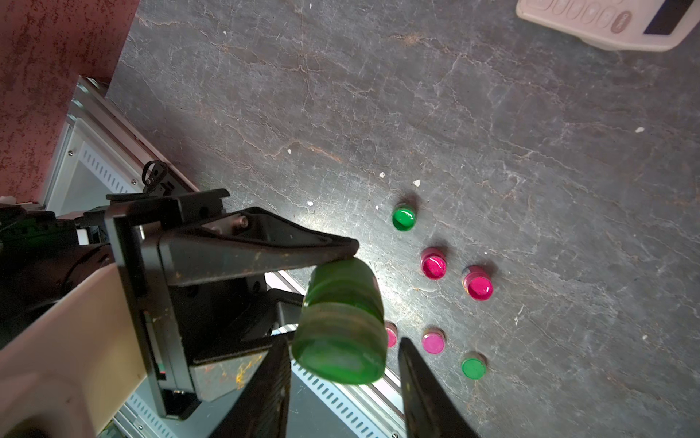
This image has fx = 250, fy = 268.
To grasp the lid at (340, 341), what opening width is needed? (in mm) 32mm.
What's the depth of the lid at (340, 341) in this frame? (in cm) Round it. 8cm.
